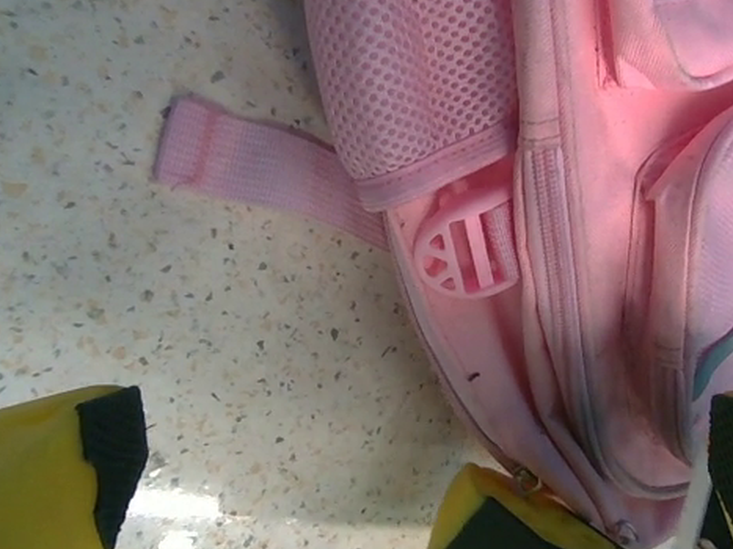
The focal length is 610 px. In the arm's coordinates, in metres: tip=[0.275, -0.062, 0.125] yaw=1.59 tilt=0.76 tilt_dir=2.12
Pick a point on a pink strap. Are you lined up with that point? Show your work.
Pink strap: pixel (215, 152)
Going straight down, the gripper lands at: (182, 275)
Error right in the picture ≈ 0.011 m
Error up in the picture ≈ 0.037 m
Picture right, in the arm's axes = (cos(yaw), sin(yaw)) = (cos(1.59), sin(1.59)) = (-0.019, 1.000)
Picture up, in the arm's axes = (-sin(yaw), cos(yaw)) = (-1.000, -0.019)
Move = error right × picture right + error up × picture up = 0.011 × (-0.019, 1.000) + 0.037 × (-1.000, -0.019) = (-0.037, 0.010) m
New position = tip + move = (0.275, -0.062) + (-0.037, 0.010) = (0.238, -0.052) m
Distance to move = √((-0.037)² + 0.010²) = 0.038 m
Lined up (within 0.02 m)? 0.038 ≥ 0.02, so no
